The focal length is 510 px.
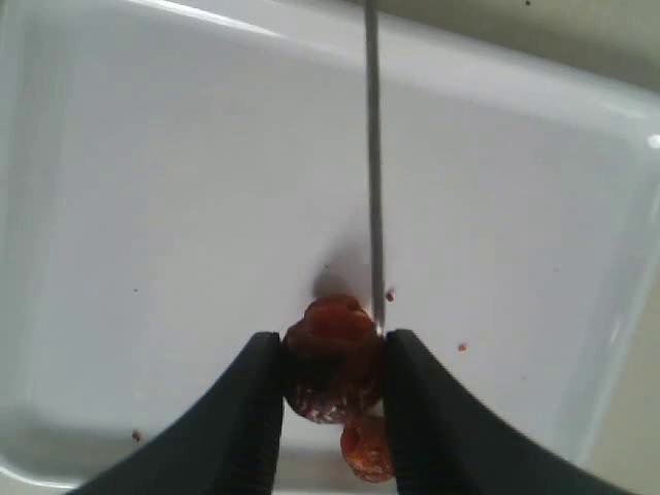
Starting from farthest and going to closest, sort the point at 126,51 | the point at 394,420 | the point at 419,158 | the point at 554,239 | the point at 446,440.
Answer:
1. the point at 554,239
2. the point at 419,158
3. the point at 126,51
4. the point at 394,420
5. the point at 446,440

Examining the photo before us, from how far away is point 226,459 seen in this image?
0.068m

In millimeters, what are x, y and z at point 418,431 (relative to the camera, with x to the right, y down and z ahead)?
(15, 34, 86)

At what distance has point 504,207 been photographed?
21.0 centimetres

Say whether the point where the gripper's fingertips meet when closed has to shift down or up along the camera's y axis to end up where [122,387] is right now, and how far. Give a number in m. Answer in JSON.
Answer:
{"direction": "down", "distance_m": 0.028}

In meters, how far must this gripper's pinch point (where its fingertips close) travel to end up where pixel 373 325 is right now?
0.014

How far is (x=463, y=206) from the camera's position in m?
0.206

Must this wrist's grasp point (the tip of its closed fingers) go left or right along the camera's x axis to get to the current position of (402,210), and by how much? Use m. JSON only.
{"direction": "right", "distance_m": 0.028}

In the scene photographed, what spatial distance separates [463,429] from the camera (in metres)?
0.076

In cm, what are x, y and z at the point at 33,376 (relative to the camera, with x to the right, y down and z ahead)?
(-10.9, 5.6, 19.0)

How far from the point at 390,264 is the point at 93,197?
113 millimetres

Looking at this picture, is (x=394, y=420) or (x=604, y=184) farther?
(x=604, y=184)

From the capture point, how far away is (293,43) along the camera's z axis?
0.179 m

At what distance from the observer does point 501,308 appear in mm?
221

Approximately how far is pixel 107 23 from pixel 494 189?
15.4cm

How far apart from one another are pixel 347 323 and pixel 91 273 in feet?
0.367

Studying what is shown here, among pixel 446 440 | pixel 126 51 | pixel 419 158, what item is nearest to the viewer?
pixel 446 440

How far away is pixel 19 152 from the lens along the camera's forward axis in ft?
0.557

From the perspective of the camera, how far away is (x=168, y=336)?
0.643ft

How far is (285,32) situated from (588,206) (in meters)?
0.145

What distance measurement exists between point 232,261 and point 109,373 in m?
0.064

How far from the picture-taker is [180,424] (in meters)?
0.079

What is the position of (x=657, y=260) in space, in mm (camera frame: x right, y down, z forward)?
(145, 15, 226)

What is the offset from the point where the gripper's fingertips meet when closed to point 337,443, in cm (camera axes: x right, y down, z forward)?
(0.3, 6.1, 10.2)

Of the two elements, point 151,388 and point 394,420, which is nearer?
point 394,420

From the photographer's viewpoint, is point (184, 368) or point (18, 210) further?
point (184, 368)

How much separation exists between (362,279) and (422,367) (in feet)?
0.358
